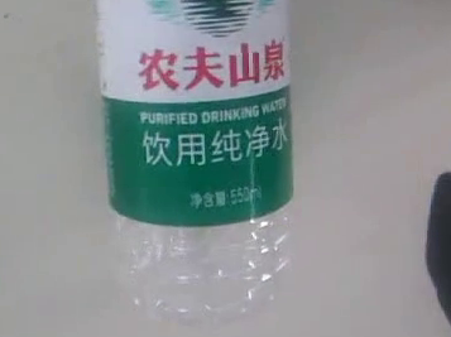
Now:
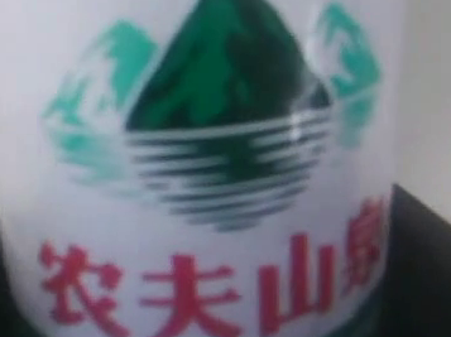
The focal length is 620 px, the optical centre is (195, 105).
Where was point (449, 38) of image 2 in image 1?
[317, 40]
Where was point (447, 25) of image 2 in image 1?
[316, 33]
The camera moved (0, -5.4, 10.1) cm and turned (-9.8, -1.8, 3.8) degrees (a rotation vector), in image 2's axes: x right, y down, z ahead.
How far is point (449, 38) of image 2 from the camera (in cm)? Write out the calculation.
Same point in image 1: (317, 40)
Lens distortion: small
Corrected for the turn = (317, 40) rotated by (9.8, 1.8, -3.8) degrees = (334, -80)
Disparity in y = -80 − 38 = -118 px
Pixels from centre = -80 − 105 = -185 px
Depth = (focal length × move down − pixels from centre × move ahead) / disparity = (620 × (-5.4) − (-185) × 10.1) / (-118) = (-3348 − (-1868.5)) / (-118) = -1479.5 / (-118) = 12.5 cm
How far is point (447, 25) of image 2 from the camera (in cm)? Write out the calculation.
Same point in image 1: (316, 33)
Lens distortion: small
Corrected for the turn = (316, 33) rotated by (9.8, 1.8, -3.8) degrees = (332, -88)
Disparity in x = 332 − 447 = -115 px
Pixels from centre = 332 − 195 = 137 px
Depth = (focal length × move right − pixels from centre × move ahead) / disparity = (620 × 0 − 137 × 10.1) / (-115) = (0 − 1383.7) / (-115) = -1383.7 / (-115) = 12.0 cm
